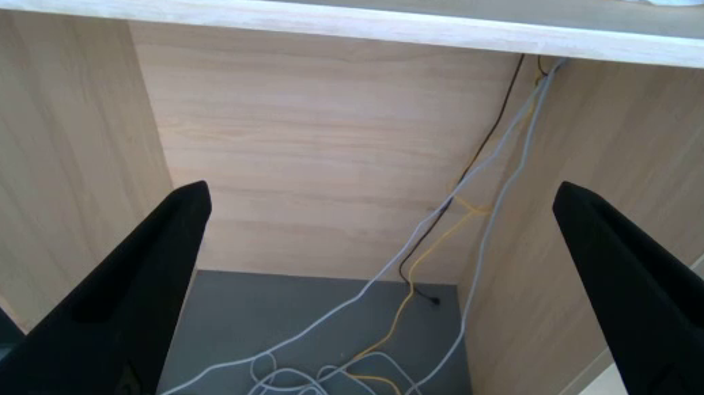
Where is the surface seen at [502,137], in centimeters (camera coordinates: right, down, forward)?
(30.3, -11.9, 92.2)

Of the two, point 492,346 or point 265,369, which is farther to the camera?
point 265,369

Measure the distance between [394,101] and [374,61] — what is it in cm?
9.1

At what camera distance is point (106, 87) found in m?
0.746

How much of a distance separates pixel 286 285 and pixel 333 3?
107.3 centimetres

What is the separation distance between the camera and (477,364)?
1071 millimetres

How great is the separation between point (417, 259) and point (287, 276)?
36.6cm

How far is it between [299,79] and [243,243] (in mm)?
511

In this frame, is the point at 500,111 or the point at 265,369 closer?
the point at 500,111

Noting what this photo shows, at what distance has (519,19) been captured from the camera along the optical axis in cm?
25.9

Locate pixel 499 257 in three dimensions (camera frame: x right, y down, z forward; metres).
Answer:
(0.322, 0.132, 0.988)

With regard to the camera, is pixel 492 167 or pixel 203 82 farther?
pixel 492 167

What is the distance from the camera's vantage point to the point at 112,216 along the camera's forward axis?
78.2 centimetres

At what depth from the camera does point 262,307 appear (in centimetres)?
121.1

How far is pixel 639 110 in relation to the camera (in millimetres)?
582

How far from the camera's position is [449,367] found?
113.0cm

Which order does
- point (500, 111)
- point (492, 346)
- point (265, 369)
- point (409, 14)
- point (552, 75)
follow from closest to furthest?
1. point (409, 14)
2. point (552, 75)
3. point (500, 111)
4. point (492, 346)
5. point (265, 369)

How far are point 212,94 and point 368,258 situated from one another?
58.2 centimetres

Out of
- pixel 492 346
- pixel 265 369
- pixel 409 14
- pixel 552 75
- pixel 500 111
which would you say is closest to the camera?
pixel 409 14

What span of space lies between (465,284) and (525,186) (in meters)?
0.410

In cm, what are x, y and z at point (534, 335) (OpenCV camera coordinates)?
(32.7, 24.8, 80.6)

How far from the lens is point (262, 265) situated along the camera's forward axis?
125.2 centimetres

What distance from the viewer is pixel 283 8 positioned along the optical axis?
0.833 ft
